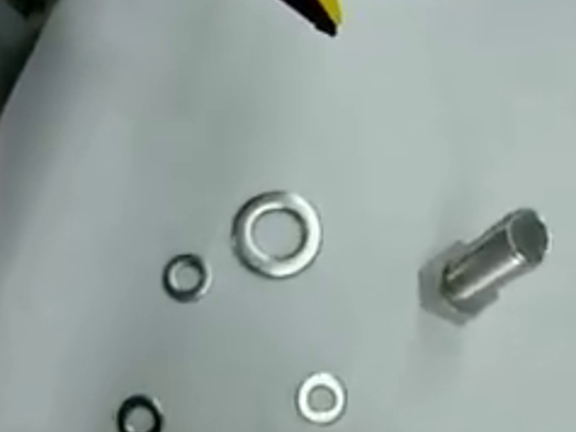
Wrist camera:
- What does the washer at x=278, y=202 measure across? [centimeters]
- The real width of the washer at x=278, y=202 is roughly 3.4 centimeters.
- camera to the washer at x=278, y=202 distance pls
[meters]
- From the lens, the washer at x=278, y=202 is about 0.212 meters away.
